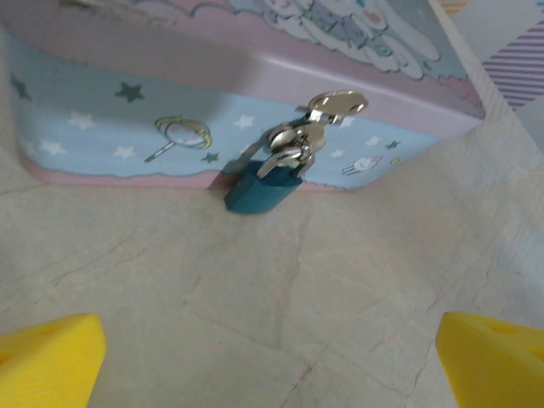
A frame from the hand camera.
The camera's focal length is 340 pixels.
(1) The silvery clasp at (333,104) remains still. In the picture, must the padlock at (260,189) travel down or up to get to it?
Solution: up
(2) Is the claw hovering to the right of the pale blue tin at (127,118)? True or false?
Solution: true
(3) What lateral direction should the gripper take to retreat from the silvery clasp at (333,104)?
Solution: left
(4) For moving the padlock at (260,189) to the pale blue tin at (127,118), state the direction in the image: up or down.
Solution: up
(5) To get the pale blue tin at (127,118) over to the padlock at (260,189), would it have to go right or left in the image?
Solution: right
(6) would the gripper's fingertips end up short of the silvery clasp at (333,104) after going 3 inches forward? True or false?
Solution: false
